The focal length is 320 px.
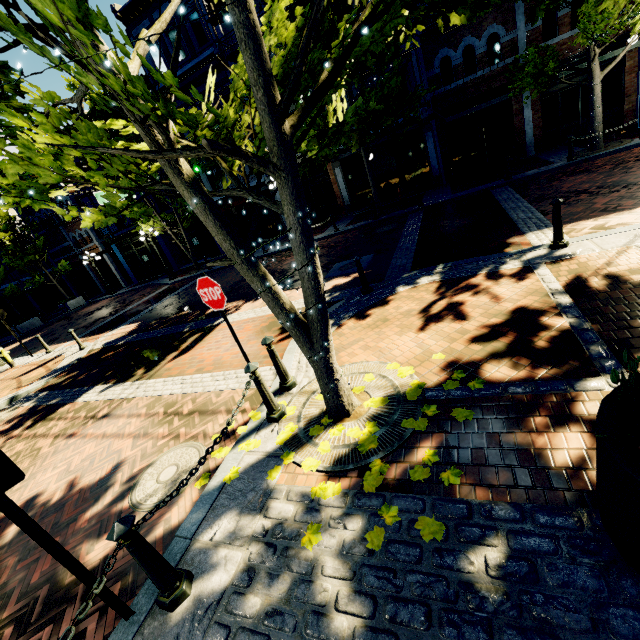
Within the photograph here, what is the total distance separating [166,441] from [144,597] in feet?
8.05

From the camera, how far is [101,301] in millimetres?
25734

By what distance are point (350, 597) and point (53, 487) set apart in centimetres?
511

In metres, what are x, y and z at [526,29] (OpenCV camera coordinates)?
(8.67, -12.19, 13.43)

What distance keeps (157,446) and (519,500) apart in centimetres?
476

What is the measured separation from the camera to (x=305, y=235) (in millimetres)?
2971

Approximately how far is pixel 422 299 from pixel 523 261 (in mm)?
1897

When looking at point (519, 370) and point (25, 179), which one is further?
point (25, 179)

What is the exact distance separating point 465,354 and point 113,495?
501 cm

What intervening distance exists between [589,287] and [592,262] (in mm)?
876

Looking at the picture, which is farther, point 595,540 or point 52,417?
point 52,417

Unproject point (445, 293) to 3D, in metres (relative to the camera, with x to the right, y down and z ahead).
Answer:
(2.33, -0.49, 5.94)

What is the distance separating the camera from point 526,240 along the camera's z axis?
22.9ft

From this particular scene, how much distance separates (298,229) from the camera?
293cm

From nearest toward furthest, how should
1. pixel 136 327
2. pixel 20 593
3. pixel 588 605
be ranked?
pixel 588 605 → pixel 20 593 → pixel 136 327

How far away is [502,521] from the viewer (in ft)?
7.58

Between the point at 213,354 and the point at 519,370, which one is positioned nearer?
the point at 519,370

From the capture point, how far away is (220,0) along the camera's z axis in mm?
16281

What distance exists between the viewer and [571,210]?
7.66 meters

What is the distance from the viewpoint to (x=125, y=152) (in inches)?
84.1

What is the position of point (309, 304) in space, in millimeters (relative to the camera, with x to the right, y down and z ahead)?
(-108, -160, 3303)

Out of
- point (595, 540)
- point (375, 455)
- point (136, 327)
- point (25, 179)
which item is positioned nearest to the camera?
point (595, 540)

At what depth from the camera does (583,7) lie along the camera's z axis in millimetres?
9203
